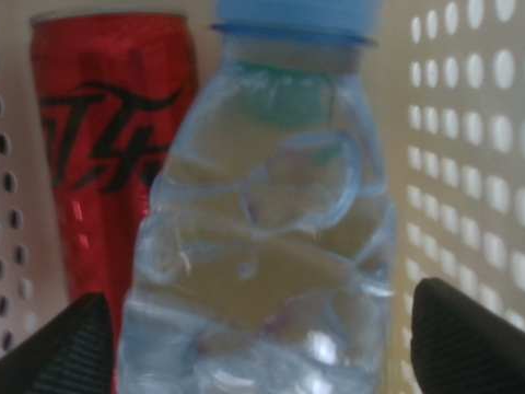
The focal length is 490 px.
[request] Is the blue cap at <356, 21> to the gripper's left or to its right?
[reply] Pretty sure it's right.
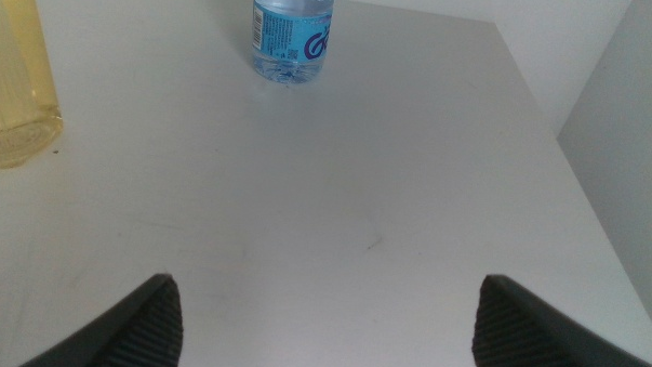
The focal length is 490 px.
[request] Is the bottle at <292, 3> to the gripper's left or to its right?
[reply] Pretty sure it's left.
